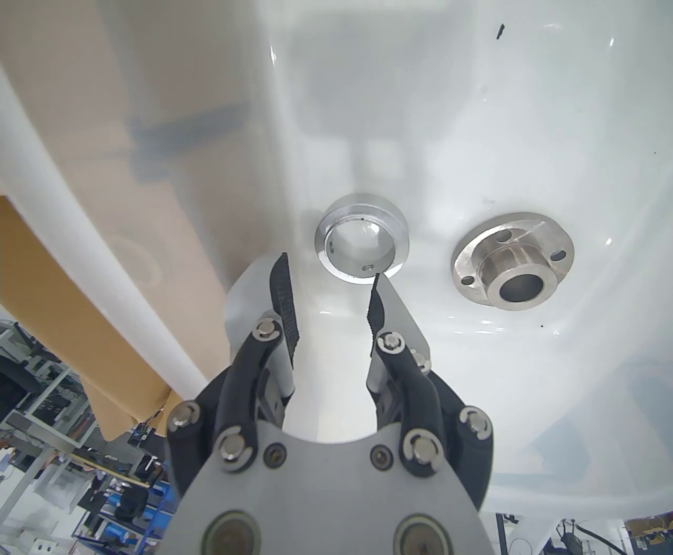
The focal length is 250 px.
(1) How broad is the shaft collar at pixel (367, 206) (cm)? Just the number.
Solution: 4.9
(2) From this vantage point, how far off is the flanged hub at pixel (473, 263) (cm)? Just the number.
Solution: 12.9
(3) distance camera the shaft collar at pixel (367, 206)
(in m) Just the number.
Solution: 0.124
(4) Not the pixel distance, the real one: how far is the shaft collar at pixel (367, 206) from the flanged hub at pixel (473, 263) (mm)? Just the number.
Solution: 62
